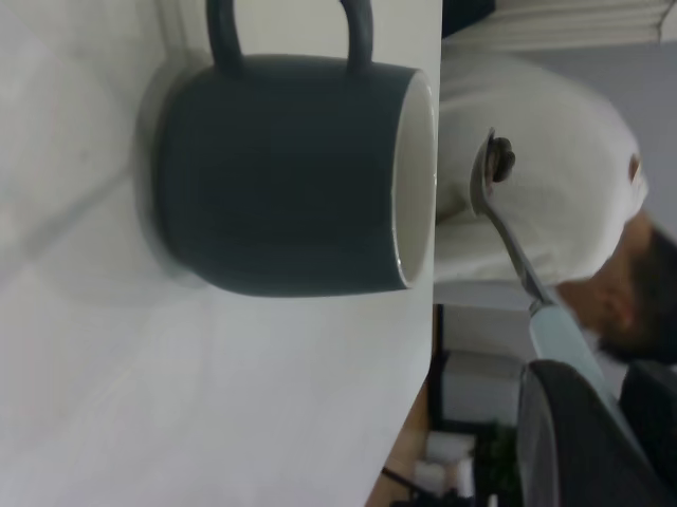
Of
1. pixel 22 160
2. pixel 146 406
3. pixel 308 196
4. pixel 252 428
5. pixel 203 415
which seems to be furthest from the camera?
pixel 252 428

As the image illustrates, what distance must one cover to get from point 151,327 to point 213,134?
77 mm

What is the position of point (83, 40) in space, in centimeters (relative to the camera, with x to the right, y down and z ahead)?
(-8.0, -6.8, 20.0)

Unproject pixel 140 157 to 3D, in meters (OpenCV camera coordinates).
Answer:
(-0.072, -0.036, 0.229)

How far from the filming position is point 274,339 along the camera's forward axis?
35.0 centimetres

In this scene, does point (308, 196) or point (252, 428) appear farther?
point (252, 428)

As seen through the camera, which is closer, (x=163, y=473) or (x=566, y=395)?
(x=566, y=395)

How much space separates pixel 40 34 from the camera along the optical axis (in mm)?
184

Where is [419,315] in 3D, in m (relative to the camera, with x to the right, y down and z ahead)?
(0.085, 0.062, 0.744)

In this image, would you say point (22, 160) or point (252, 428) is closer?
point (22, 160)

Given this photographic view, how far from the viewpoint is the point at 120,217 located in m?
0.222

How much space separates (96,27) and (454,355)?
4.473 meters

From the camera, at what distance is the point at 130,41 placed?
22.2 cm

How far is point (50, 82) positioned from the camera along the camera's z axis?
0.620ft

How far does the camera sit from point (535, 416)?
0.117 meters

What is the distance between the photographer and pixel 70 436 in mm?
206

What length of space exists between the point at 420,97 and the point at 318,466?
0.922 feet

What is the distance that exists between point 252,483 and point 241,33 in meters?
0.221

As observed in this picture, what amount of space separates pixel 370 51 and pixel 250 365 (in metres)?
0.169

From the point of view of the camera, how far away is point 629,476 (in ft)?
0.291

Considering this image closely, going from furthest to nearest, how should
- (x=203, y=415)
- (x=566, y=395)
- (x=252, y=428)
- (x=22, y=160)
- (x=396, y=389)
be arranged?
(x=396, y=389)
(x=252, y=428)
(x=203, y=415)
(x=22, y=160)
(x=566, y=395)

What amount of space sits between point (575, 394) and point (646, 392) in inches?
0.43

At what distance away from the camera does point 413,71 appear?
0.226 metres
